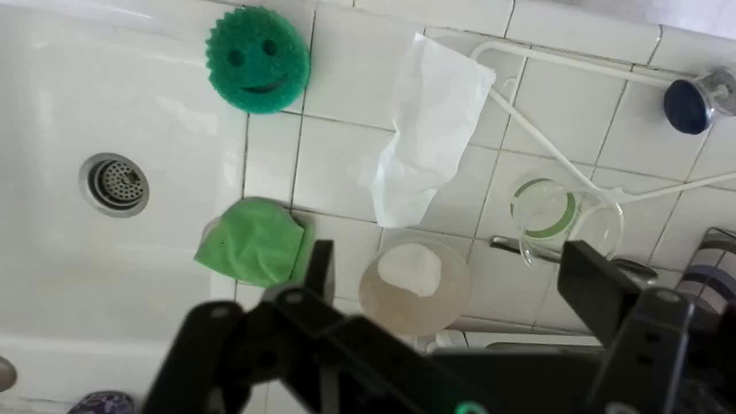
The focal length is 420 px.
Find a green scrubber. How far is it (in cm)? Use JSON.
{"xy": [256, 49], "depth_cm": 39.4}
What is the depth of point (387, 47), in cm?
43.2
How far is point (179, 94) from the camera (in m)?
0.595
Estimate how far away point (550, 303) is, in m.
0.544
